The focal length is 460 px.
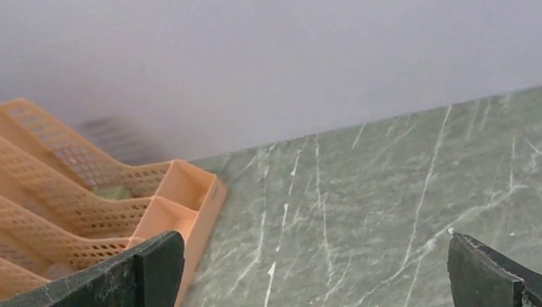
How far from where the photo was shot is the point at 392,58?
714 mm

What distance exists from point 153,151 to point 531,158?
72.2 cm

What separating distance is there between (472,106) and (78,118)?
75.4 cm

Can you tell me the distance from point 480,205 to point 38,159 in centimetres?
68.6

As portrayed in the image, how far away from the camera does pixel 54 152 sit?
0.888 m

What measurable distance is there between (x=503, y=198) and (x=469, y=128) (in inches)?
5.96

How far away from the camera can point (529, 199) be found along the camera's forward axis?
0.550m

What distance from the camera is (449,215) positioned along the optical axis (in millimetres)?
590

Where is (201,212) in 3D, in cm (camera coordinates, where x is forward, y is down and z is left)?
(78.0, 10.0, 11.2)

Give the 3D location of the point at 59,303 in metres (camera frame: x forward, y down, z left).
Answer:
(0.093, 0.029, 0.041)

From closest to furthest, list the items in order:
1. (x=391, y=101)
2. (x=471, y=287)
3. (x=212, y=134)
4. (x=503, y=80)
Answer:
(x=471, y=287), (x=503, y=80), (x=391, y=101), (x=212, y=134)

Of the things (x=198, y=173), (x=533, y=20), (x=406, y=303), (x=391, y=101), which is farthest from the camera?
(x=198, y=173)

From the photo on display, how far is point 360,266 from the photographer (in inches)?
23.64

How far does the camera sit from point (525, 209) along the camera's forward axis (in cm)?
54.3

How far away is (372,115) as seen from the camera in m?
0.799

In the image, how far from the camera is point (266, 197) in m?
0.787

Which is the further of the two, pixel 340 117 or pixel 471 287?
pixel 340 117

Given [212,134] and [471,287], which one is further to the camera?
[212,134]

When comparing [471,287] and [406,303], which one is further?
[406,303]

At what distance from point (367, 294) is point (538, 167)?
28.9 centimetres

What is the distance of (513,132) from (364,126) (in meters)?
0.253

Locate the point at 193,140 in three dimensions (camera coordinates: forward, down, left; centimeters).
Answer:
(94.2, -2.3, 15.0)

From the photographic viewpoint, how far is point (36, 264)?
845 millimetres
